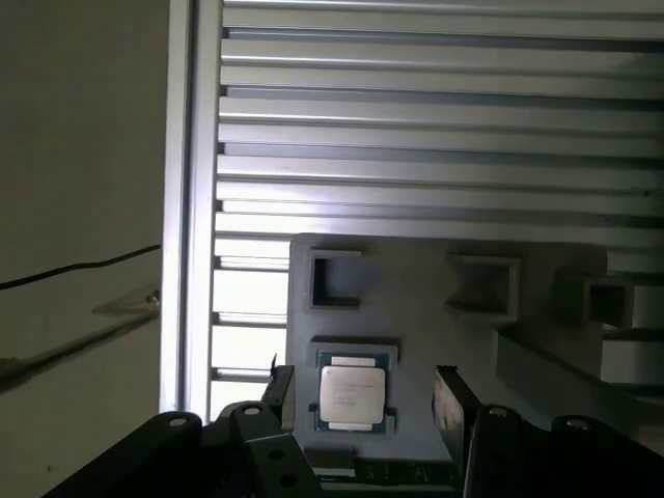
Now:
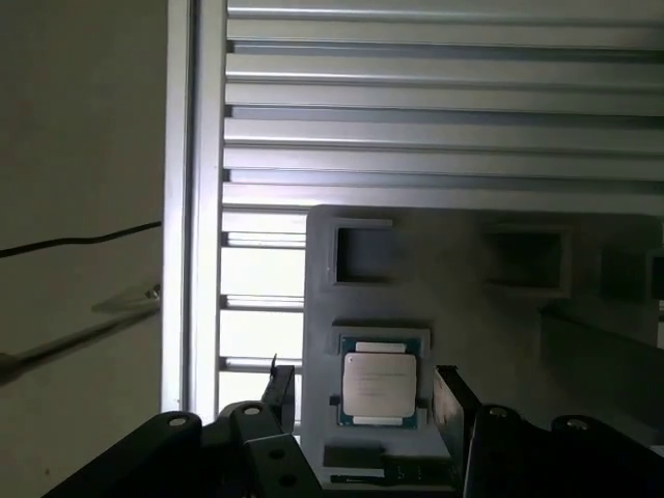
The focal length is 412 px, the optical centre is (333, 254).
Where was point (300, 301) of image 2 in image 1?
[284, 318]
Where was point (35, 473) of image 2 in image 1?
[36, 471]
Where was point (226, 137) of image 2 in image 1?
[219, 172]
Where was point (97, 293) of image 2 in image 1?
[98, 296]
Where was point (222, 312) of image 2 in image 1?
[214, 327]
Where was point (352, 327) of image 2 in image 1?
[328, 343]
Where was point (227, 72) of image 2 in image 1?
[220, 113]
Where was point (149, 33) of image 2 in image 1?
[153, 45]
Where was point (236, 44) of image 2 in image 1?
[228, 87]
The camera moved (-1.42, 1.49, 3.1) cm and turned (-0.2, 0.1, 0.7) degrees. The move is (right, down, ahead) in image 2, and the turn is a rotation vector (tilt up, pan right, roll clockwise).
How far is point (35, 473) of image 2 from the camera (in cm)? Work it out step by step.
In image 1: (36, 471)
Lens distortion: small
Without the rotation = (36, 471) rotated by (0.2, -0.1, -0.7) degrees = (38, 473)
Parallax in x = 38 - 35 = 3 px, too small to triangulate
Depth by eye ≈ 114.8 cm
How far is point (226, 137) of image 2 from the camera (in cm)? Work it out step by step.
In image 1: (219, 172)
Lens distortion: small
Without the rotation = (219, 172) rotated by (0.2, -0.1, -0.7) degrees = (217, 172)
Parallax in y = 172 - 137 = 35 px
Pixels from centre = 172 - 254 = -82 px
Depth = (focal length * move down - pixels from centre * move ahead) / parallax = (412 * 1.49 - (-82) * 3.1) / 35 = (613.88 - (-254.2)) / 35 = 868.08 / 35 = 24.8 cm
